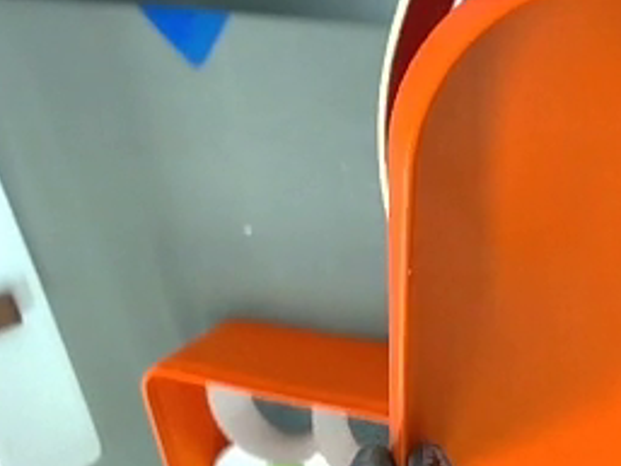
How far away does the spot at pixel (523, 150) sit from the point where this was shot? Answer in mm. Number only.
142
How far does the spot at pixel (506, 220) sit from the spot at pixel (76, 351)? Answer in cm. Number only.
55.2
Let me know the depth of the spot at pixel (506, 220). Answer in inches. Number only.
5.7
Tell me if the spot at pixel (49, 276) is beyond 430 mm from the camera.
Yes.
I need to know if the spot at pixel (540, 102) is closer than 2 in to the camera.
No.
